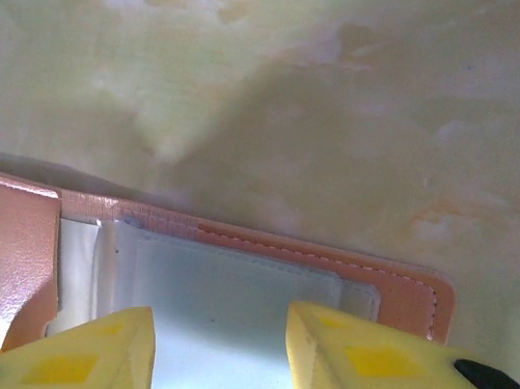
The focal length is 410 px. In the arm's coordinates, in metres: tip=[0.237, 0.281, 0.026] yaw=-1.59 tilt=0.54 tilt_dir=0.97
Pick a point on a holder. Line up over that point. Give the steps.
Holder: pixel (190, 278)
Going straight down, the gripper lands at: (240, 300)
Error right in the image ≈ -0.014 m
Error up in the image ≈ 0.004 m
Image right, in the arm's axes = (cos(yaw), sin(yaw)) = (cos(-1.59), sin(-1.59)) = (-0.019, -1.000)
Image up, in the arm's axes = (-sin(yaw), cos(yaw)) = (1.000, -0.019)
Move = error right × image right + error up × image up = -0.014 × (-0.019, -1.000) + 0.004 × (1.000, -0.019) = (0.004, 0.014) m
New position = tip + move = (0.237, 0.281) + (0.004, 0.014) = (0.241, 0.295) m
Length of the move = √(0.004² + 0.014²) = 0.015 m
Lined up before moving (within 0.02 m)? 0.015 < 0.02, so yes
